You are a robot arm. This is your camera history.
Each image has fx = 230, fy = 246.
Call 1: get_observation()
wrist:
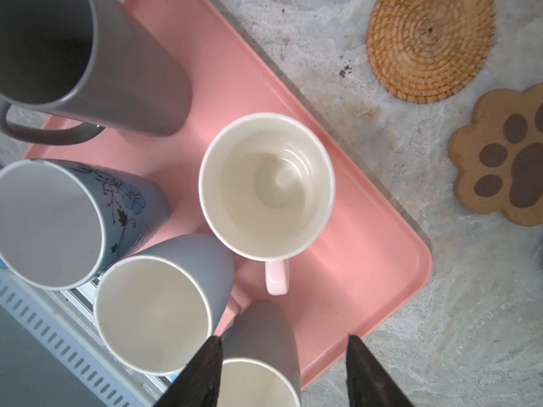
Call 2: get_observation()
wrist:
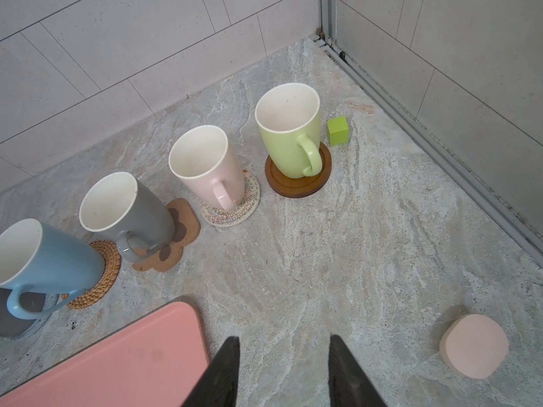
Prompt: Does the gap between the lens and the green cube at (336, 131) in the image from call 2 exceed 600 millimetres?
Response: No

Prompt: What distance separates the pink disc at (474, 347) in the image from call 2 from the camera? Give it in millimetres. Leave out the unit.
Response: 206

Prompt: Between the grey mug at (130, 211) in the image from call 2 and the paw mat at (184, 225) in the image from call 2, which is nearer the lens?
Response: grey mug

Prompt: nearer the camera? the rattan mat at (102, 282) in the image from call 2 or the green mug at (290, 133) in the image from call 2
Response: green mug

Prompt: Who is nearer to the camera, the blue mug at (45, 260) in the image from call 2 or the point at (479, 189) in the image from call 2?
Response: blue mug at (45, 260) in the image from call 2

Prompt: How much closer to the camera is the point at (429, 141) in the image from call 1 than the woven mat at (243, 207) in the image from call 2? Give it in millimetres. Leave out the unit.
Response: 143

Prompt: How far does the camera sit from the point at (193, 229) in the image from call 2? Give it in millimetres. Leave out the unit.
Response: 369

